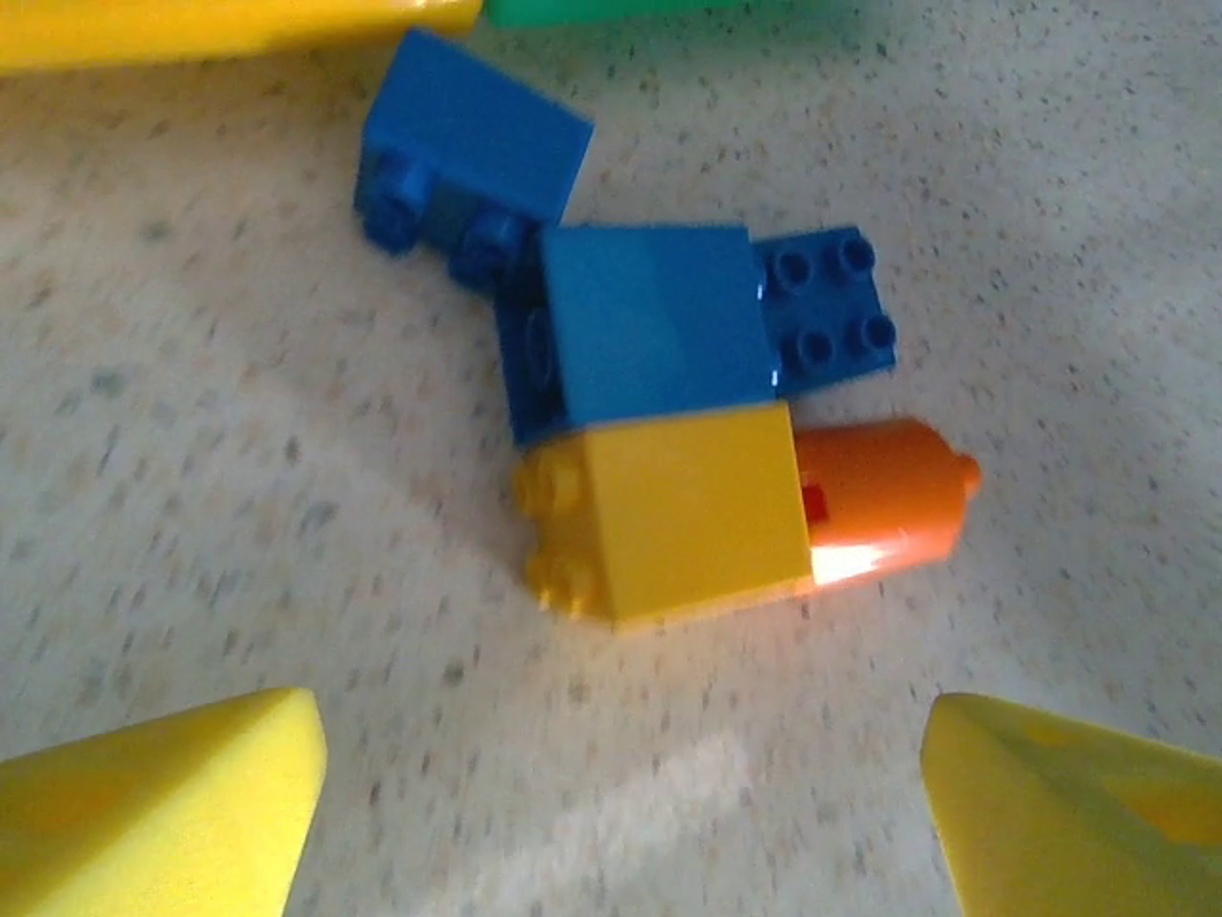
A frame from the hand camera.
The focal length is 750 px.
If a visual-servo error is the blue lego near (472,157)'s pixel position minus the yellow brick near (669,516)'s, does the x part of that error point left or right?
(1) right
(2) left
2
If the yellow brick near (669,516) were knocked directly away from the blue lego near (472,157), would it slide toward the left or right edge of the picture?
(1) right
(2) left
1
